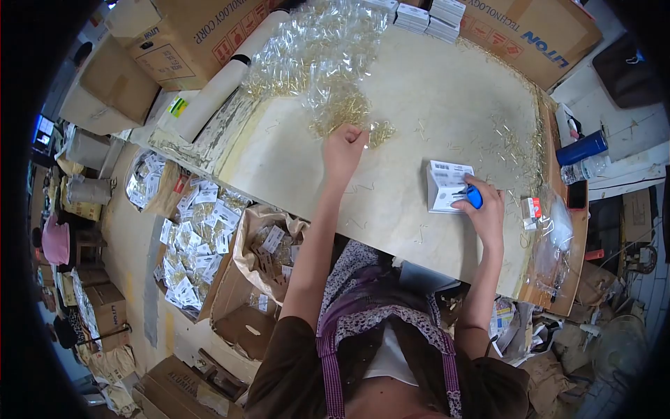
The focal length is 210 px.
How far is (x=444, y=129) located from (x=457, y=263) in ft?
1.008

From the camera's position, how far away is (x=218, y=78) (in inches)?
15.59

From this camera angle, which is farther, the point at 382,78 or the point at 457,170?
the point at 382,78

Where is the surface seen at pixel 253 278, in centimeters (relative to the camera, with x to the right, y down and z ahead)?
(-30.9, 19.9, 59.1)

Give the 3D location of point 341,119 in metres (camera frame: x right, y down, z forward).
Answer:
(-0.023, -0.190, 0.405)

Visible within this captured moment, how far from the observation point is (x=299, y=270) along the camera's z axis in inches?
13.34

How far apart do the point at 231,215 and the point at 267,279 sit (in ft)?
0.843

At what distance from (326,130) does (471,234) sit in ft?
1.250

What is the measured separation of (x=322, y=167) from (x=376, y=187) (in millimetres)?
115

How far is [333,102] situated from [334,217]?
0.237 m

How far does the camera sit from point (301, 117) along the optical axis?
440 mm

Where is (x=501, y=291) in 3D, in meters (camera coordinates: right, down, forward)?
(0.361, 0.190, 0.401)

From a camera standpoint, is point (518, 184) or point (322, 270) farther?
point (518, 184)

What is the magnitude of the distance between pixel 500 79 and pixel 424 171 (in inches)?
20.00

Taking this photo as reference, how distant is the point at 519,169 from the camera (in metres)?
0.438

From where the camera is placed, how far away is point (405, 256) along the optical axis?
41.5 cm

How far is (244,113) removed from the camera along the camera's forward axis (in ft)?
1.451

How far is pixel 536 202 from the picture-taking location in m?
0.398

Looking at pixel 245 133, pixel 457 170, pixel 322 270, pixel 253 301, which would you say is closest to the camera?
pixel 322 270

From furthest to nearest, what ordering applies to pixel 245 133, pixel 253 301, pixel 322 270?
1. pixel 253 301
2. pixel 245 133
3. pixel 322 270

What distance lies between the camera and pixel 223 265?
0.657 m

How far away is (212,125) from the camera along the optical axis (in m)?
0.436

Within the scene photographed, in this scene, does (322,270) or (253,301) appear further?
(253,301)
